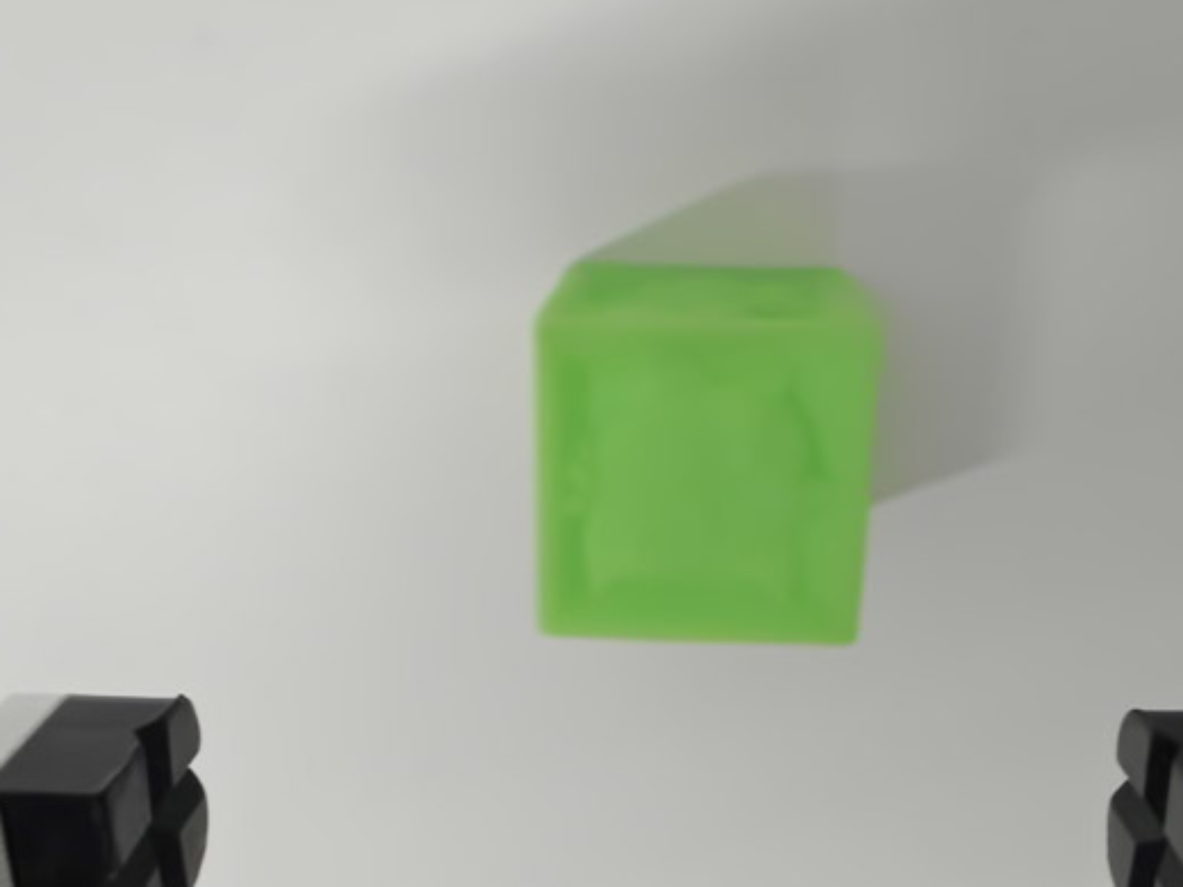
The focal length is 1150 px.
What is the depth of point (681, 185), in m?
0.22
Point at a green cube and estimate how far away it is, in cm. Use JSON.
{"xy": [706, 394], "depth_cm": 17.7}
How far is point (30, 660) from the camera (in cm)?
24.6
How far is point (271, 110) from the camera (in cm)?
21.5
